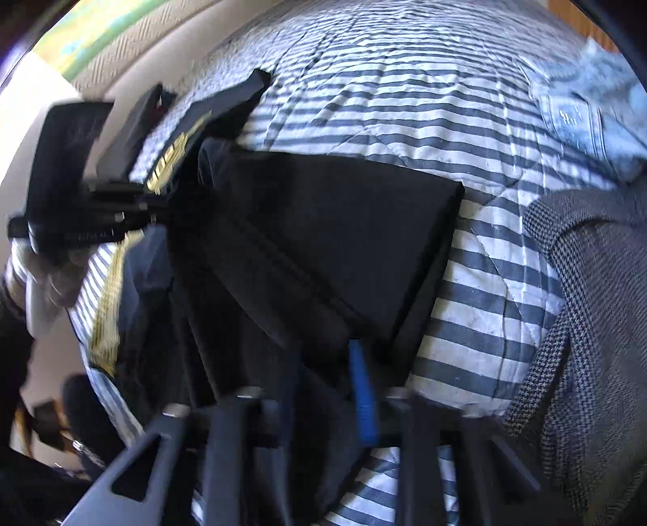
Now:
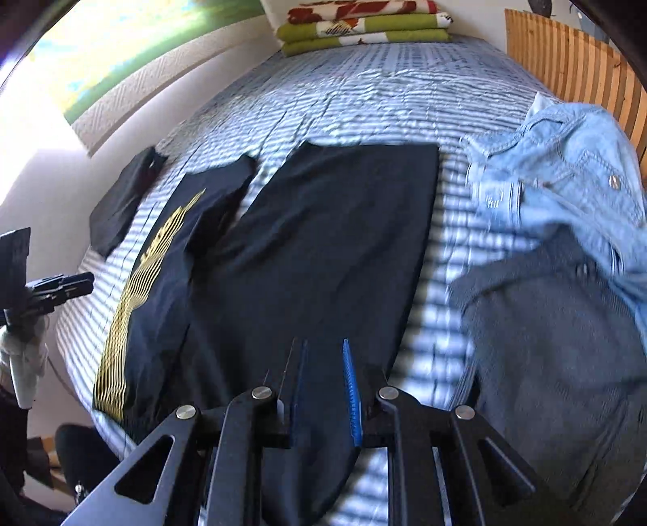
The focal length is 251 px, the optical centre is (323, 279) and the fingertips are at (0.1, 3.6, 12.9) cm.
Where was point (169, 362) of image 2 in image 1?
[155, 313]
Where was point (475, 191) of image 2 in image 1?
[545, 104]
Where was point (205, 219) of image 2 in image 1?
[209, 139]
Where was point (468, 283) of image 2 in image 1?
[555, 209]
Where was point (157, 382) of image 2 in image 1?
[140, 332]
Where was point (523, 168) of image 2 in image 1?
[593, 97]
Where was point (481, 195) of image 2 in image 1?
[553, 109]
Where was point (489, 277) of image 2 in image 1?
[580, 208]
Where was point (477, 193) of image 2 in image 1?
[549, 107]
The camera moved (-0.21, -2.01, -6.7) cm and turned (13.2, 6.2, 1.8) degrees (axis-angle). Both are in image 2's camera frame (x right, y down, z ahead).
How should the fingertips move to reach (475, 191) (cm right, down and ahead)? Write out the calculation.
In image 1: (545, 104)
Lens distortion: too large to triangulate
Depth by eye ≈ 20.1 cm
Right of the camera ≈ 14.8 cm
Down from the camera ≈ -8.6 cm
From the fingertips = (right, down, depth) − fingertips = (14.8, -8.6, 20.1) − (0.1, 3.6, 12.9) = (14.7, -12.2, 7.2) cm
If I closed now, would that point be between the fingertips? no
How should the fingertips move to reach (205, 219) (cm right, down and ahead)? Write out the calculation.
In image 1: (209, 139)
Lens distortion: too large to triangulate
Depth by eye ≈ 29.8 cm
Right of the camera ≈ -15.5 cm
Down from the camera ≈ -7.8 cm
From the fingertips = (right, down, depth) − fingertips = (-15.5, -7.8, 29.8) − (0.1, 3.6, 12.9) = (-15.6, -11.4, 16.9) cm
If I closed now, would that point be between the fingertips? no
